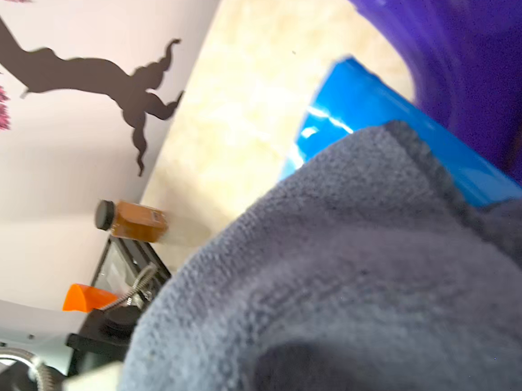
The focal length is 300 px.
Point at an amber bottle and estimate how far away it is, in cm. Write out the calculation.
Location: (139, 220)
Edges: (95, 214), (168, 228)
Size in the image = sqrt((168 - 95)^2 + (228 - 214)^2) = 74 px
True size ≈ 11.2 cm
Distance from the camera = focal length * true size / size in the image = 300 * 11.2 / 74 = 45.4 cm
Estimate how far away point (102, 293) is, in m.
0.542
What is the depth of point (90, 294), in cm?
52.6
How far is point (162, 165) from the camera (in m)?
0.552
